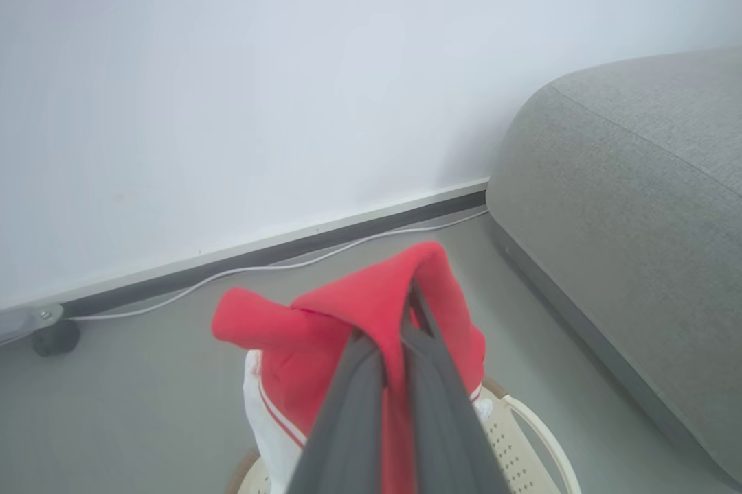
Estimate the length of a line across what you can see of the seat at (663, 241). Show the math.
Real size ≈ 52.4 cm
Endpoints: (663, 55), (663, 433)
Apparent size = 433 − 55 = 378 px
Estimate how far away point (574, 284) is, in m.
0.480
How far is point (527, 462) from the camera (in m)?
0.353
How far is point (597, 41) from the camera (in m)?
0.626
